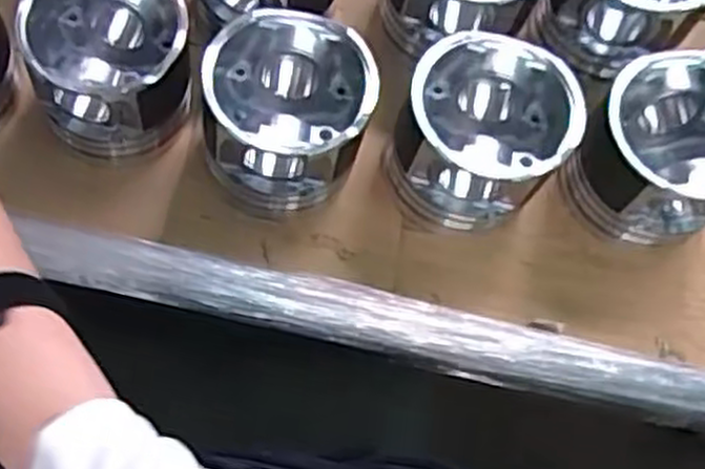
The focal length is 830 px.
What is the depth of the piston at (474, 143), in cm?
59.0
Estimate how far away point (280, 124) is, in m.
0.525
